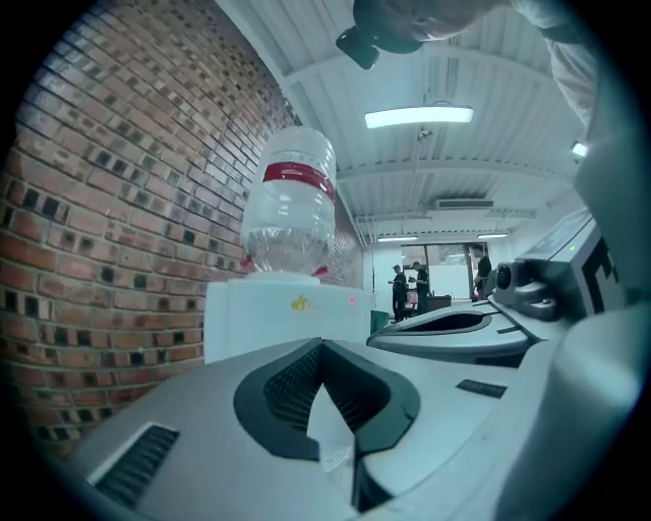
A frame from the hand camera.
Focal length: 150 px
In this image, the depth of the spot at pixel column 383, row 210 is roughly 12 ft.
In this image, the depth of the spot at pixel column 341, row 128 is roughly 6 ft.
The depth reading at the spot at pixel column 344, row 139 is 6 ft.
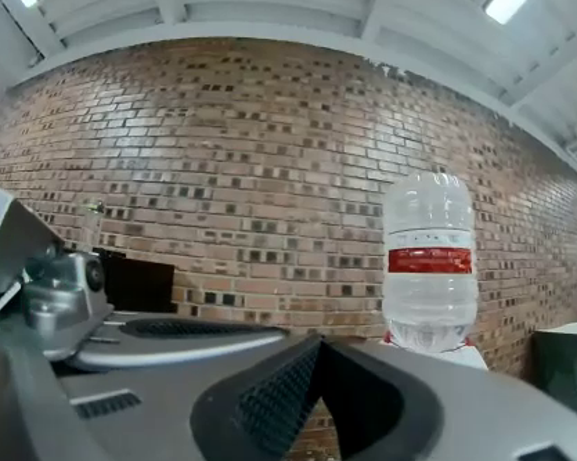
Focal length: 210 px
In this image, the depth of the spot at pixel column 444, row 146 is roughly 3 ft.
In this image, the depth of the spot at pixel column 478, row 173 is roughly 3 ft.
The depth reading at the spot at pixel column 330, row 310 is 3 ft.
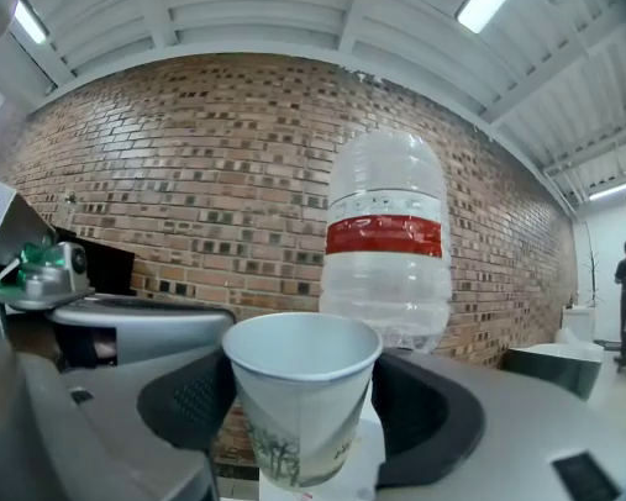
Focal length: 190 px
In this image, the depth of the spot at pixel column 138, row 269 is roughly 2 ft.
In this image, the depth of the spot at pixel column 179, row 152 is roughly 2 ft.
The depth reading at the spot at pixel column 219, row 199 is 2 ft.
